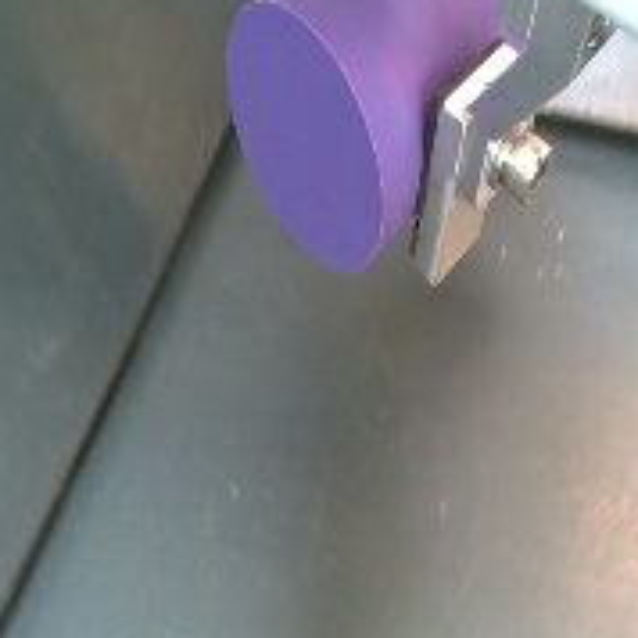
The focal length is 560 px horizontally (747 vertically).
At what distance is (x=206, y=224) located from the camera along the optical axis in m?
0.207

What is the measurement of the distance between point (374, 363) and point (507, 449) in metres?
0.044

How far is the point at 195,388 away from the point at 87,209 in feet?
0.172

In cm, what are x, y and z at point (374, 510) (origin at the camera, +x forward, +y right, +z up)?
(15.9, 1.6, -4.0)

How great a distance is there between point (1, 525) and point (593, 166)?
0.732 ft

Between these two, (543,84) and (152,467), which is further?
(152,467)

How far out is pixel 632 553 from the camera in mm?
154

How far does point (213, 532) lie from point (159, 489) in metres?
0.019

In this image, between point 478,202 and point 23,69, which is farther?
point 23,69

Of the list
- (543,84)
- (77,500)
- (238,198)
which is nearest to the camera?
(543,84)

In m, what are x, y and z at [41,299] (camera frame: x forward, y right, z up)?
(0.157, -0.077, 0.004)

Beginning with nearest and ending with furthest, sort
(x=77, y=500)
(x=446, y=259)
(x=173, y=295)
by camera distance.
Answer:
(x=446, y=259) < (x=77, y=500) < (x=173, y=295)

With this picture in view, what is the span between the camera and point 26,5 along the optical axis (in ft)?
0.538

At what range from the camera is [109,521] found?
0.516ft

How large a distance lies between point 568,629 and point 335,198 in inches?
4.00

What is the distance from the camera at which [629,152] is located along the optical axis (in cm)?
22.5

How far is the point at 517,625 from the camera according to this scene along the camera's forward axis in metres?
0.146

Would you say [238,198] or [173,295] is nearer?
[173,295]

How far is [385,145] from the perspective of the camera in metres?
0.117

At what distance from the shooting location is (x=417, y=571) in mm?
152

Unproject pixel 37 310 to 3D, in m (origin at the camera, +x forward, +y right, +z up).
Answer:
(0.155, -0.078, 0.002)

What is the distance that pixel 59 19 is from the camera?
17.1 cm

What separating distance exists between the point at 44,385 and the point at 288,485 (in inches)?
2.76
